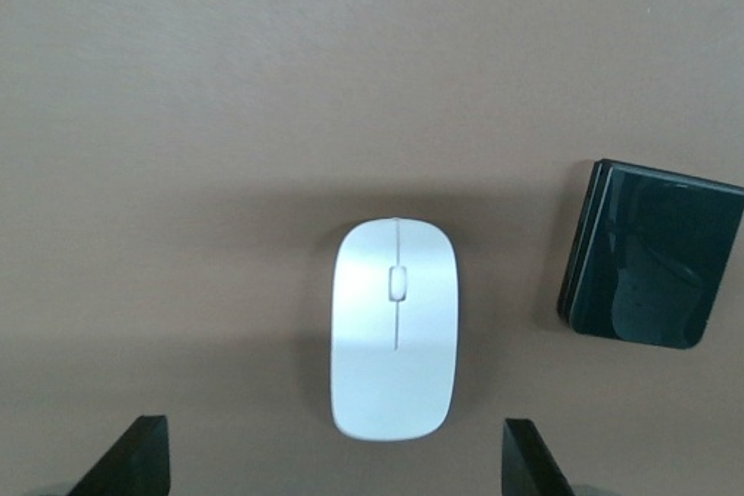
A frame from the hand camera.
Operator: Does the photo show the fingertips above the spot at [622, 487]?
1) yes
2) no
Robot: 1)
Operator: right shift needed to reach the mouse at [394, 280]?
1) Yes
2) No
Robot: 1)
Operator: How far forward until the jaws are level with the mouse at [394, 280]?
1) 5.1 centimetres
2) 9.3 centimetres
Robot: 2)
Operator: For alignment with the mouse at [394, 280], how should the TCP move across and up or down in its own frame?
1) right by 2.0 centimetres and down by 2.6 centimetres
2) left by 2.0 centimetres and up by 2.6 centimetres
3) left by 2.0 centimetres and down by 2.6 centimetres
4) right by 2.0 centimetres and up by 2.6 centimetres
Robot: 4)
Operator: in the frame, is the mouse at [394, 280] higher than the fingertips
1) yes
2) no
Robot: 1)
